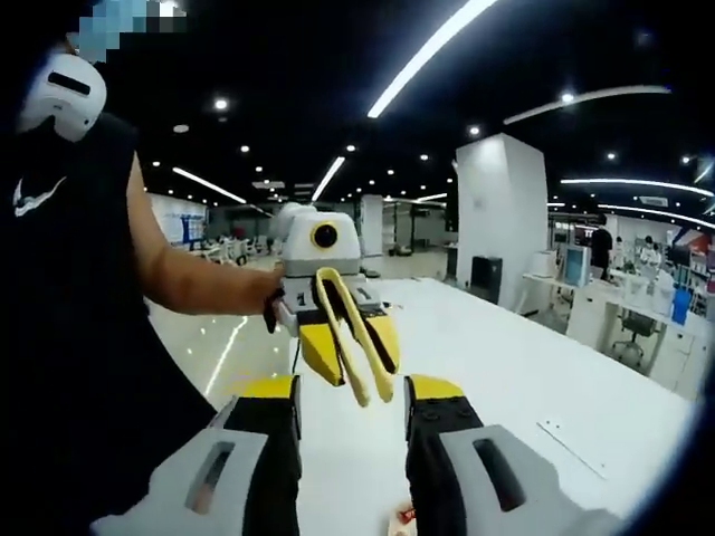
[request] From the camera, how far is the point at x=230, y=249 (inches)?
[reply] 223in.
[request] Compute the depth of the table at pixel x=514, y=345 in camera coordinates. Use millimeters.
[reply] 780mm.
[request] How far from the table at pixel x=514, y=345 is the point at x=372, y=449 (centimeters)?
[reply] 74cm.
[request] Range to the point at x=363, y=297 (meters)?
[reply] 0.20m.
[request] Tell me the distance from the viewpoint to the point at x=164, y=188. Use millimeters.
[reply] 4555mm.
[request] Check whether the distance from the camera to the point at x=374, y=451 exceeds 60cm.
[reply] No.
